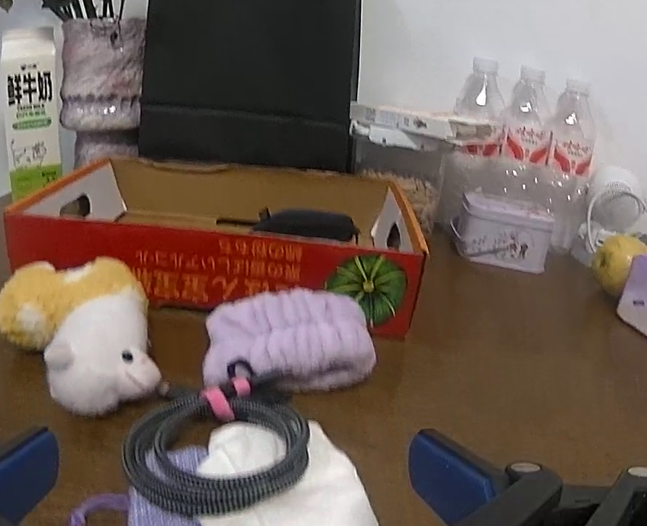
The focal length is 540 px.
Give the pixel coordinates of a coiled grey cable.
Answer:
[214, 456]

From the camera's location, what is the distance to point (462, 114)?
64.6 centimetres

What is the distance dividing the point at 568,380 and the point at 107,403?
0.32 m

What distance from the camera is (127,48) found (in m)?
0.59

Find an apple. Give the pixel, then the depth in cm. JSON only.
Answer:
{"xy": [619, 260], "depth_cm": 51.5}

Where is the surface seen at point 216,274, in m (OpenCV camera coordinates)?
(-0.076, 0.008, 0.384)

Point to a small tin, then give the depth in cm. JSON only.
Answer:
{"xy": [504, 237], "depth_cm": 57.3}

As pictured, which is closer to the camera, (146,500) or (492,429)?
(146,500)

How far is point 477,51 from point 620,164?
0.802 feet

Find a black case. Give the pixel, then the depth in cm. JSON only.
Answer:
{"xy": [311, 222], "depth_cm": 40.8}

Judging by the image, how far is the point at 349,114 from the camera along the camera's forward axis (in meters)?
0.57

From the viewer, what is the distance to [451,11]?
626 mm

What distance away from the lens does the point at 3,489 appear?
8.8 centimetres

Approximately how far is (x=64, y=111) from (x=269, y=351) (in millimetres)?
494

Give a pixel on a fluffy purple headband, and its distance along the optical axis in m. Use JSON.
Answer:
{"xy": [287, 336], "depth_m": 0.307}

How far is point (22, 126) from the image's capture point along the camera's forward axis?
0.59m

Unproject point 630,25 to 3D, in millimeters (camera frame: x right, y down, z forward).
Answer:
(421, -318, 584)

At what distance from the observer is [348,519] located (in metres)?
0.21

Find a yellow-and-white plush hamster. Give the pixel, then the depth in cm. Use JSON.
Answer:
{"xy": [82, 330], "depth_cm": 27.3}

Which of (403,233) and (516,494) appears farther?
(403,233)

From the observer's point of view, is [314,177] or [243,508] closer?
[243,508]

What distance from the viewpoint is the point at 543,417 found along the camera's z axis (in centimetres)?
32.7

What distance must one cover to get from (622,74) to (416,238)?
0.46m
